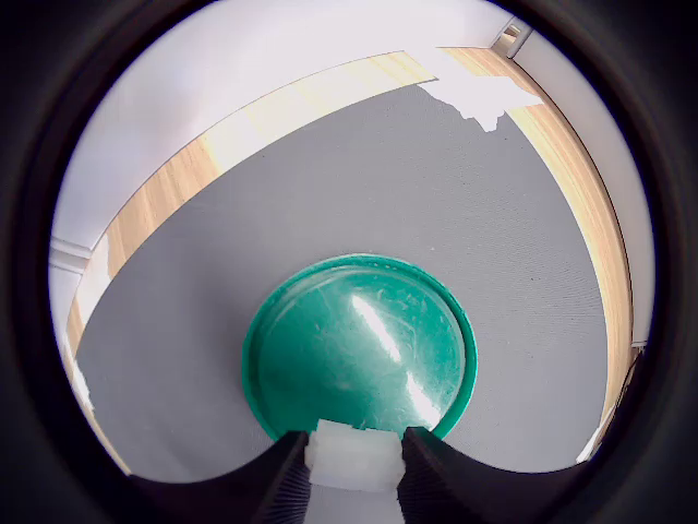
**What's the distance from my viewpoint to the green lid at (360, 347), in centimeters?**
The green lid at (360, 347) has a depth from the camera of 10.5 centimeters.

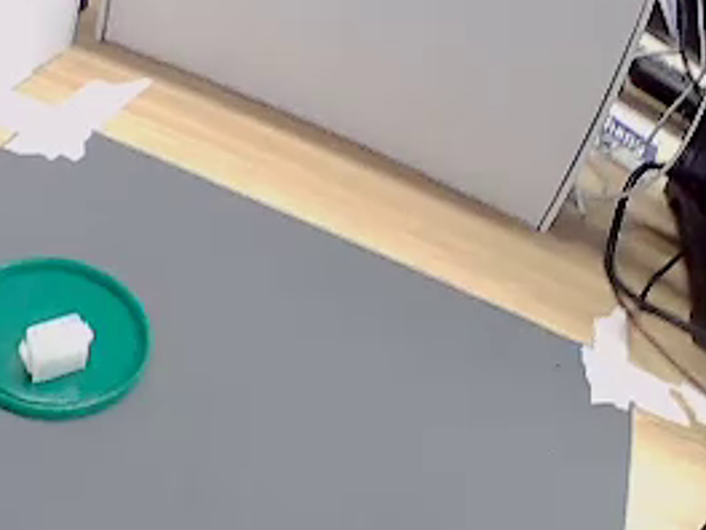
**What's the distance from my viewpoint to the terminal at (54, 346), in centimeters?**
The terminal at (54, 346) has a depth from the camera of 28.5 centimeters.

